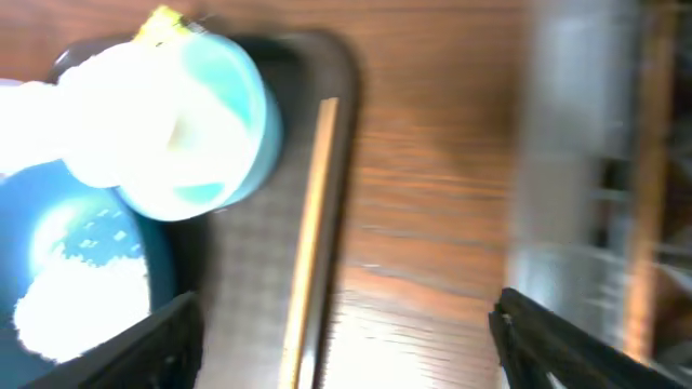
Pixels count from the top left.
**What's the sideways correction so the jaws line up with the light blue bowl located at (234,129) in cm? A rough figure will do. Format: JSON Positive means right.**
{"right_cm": -7}

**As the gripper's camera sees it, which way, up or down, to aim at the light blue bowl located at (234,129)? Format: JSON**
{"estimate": "up"}

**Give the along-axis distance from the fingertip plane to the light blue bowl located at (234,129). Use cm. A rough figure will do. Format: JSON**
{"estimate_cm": 15}

